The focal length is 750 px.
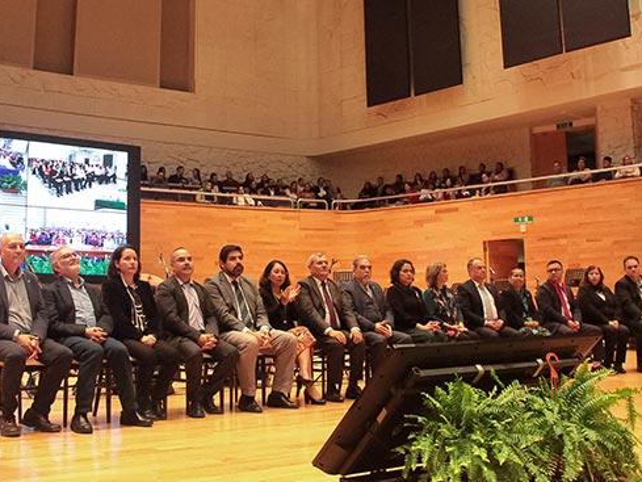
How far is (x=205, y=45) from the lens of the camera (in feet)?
54.9

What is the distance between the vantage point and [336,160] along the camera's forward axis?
61.7 feet

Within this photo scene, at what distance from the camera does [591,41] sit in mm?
13517

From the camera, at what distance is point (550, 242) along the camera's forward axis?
13351 mm

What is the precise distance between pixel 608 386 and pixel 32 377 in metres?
4.80

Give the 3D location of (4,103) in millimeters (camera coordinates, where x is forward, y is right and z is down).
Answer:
(13910, -5985, -2609)

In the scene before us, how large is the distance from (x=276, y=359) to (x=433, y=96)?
447 inches

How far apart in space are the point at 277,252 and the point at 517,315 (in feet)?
25.3

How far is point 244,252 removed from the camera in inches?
562

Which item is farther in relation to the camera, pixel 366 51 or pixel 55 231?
pixel 366 51

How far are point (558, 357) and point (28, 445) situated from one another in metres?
2.77

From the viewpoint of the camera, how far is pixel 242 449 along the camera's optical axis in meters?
3.78

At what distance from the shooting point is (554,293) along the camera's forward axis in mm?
7974

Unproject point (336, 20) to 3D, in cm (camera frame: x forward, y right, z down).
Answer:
(1786, 37, -523)

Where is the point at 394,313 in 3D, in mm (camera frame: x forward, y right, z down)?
(6791, 658, 649)

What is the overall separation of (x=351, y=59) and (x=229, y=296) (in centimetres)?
1260

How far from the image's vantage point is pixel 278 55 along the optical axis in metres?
17.8

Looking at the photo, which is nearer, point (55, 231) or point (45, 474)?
point (45, 474)

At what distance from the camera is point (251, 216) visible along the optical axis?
14.7 m

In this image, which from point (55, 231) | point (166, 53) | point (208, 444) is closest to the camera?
point (208, 444)

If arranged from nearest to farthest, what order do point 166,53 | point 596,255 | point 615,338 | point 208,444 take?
point 208,444 → point 615,338 → point 596,255 → point 166,53

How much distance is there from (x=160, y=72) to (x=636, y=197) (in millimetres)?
9858

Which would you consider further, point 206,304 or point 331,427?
point 206,304
